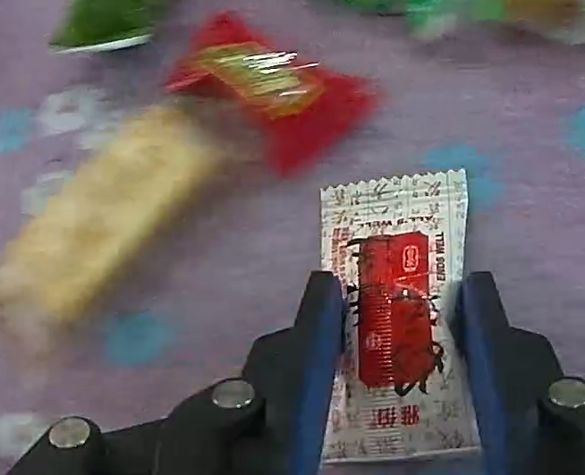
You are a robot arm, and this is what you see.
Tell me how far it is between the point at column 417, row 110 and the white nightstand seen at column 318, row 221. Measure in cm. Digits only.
not in this picture
What's the z-distance of the point at column 555, row 137 from the camera? Measure in cm. Digits only.
14.3
Please report the distance between the lens and the red wrapper seen at column 271, row 90. Measure in cm. Digits only.
15.5
How far off is the point at column 376, row 161 from whoever took this picture? Measure in cm. Digits only.
15.3
